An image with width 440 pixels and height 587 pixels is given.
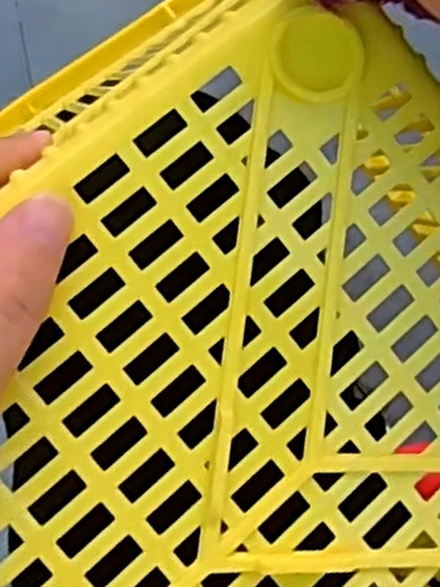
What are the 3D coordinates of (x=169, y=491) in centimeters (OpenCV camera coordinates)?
(-1.2, 4.9, 22.0)

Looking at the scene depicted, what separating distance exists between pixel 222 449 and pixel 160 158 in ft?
0.248

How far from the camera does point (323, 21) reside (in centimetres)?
21.2

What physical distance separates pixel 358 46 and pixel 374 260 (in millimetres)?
58

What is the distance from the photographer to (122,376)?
216mm

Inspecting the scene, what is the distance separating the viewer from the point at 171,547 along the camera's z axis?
0.722 ft

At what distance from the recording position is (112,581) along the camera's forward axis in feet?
0.719

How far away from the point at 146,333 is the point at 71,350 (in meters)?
0.018

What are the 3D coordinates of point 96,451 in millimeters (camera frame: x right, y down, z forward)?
(-30, 38, 216)

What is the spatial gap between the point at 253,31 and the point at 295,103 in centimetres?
2.2

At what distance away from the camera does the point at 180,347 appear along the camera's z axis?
21.8 centimetres

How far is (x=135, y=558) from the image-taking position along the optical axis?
8.64 inches

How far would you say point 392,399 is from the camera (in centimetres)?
22.8

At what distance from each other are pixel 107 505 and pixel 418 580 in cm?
8.5

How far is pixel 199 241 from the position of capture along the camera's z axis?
21.7cm

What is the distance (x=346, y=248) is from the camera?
22.2 centimetres

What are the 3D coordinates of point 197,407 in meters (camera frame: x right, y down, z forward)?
(-0.005, 0.028, 0.220)

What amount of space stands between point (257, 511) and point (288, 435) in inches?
0.80
